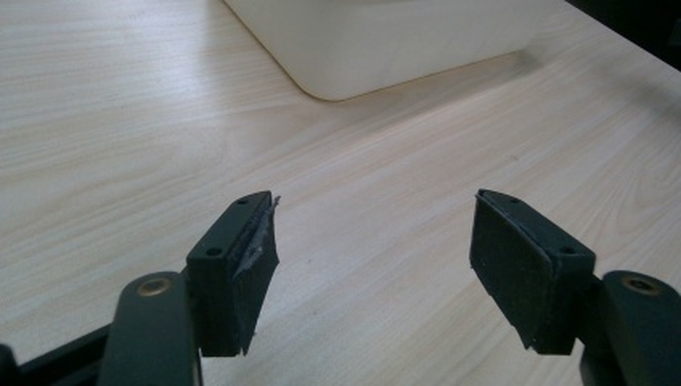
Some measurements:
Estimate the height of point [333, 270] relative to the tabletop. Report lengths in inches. 0.0 inches
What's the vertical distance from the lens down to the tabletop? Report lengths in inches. 5.9 inches
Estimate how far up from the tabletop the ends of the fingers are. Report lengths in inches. 2.4 inches
